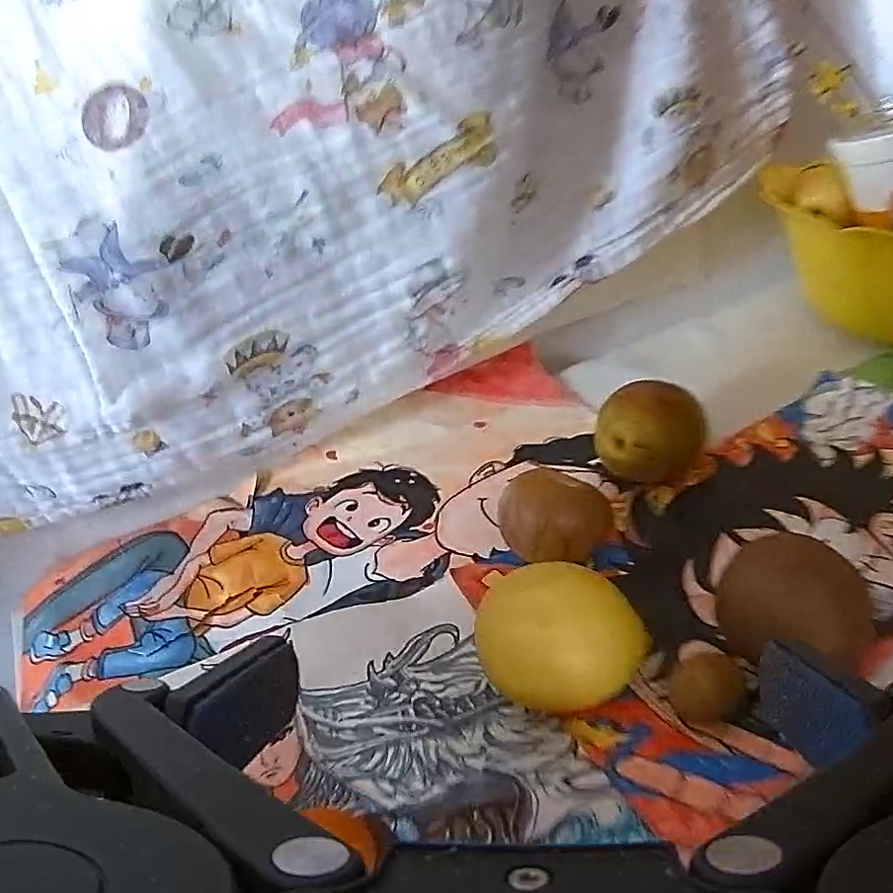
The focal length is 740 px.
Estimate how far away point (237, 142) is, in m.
0.317
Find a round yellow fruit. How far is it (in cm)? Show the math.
Pixel: (561, 638)
Edges: (485, 673), (629, 601)
Span in pixels = √((629 − 485)² + (673 − 601)²) = 161 px
True span ≈ 5.9 cm
Distance from the camera = focal length × true span / span in pixels = 740 × 5.9 / 161 = 27.1 cm
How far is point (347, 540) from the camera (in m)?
0.387
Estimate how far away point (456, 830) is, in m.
0.230
